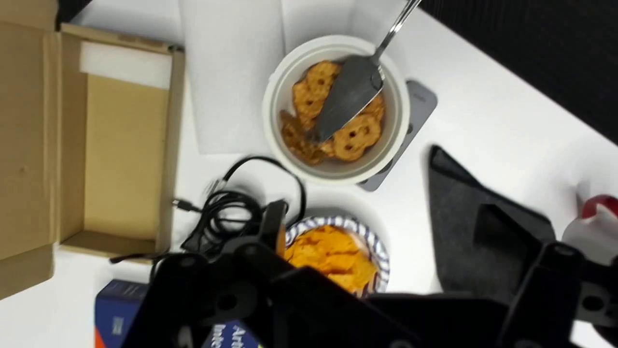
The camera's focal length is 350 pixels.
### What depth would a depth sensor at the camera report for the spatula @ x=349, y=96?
about 15.2 in

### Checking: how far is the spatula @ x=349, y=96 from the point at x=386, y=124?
about 2.1 in

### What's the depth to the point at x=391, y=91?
about 14.8 in

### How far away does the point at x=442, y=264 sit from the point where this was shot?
about 18.2 in

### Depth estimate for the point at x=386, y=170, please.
about 17.2 in

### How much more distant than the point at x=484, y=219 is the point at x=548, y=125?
about 10.5 in

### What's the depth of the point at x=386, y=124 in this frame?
about 15.5 in

